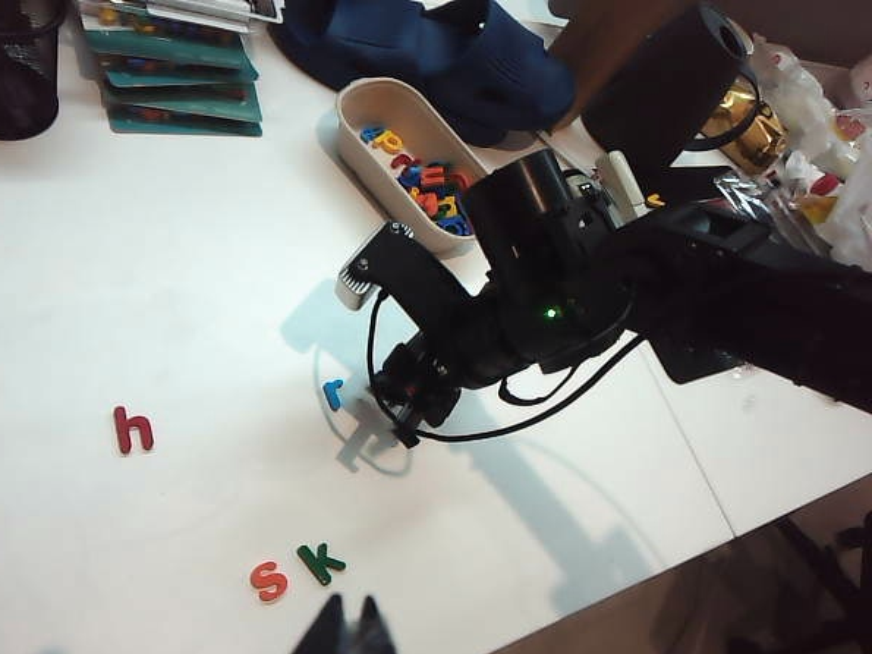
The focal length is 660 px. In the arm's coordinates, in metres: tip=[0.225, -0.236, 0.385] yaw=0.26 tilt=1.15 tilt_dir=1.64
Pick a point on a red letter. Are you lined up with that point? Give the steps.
Red letter: at (271, 582)
Where the gripper would land if lowered straight down: below the picture
Error right in the picture ≈ 0.060 m
Error up in the picture ≈ 0.102 m
Picture right, in the arm's axes = (cos(yaw), sin(yaw)) = (cos(0.26), sin(0.26)) = (0.966, 0.257)
Picture up, in the arm's axes = (-sin(yaw), cos(yaw)) = (-0.257, 0.966)
Move = error right × picture right + error up × picture up = 0.060 × (0.966, 0.257) + 0.102 × (-0.257, 0.966) = (0.032, 0.114) m
New position = tip + move = (0.225, -0.236) + (0.032, 0.114) = (0.257, -0.122) m
Distance to move = √(0.032² + 0.114²) = 0.118 m
Lined up (within 0.02 m)? 0.118 ≥ 0.02, so no
